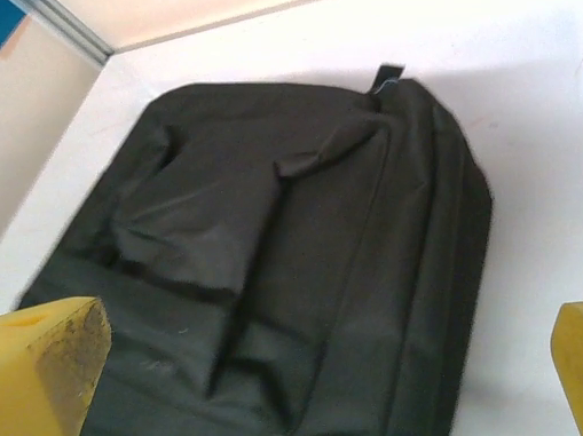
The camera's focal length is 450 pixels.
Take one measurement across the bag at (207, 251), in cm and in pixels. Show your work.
Real span ~ 30.0 cm
Endpoints: (55, 251), (485, 251)
Span in pixels = 485 - 55 = 430 px
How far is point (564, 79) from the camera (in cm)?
36.6
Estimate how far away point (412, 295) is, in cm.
22.7
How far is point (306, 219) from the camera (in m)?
0.26
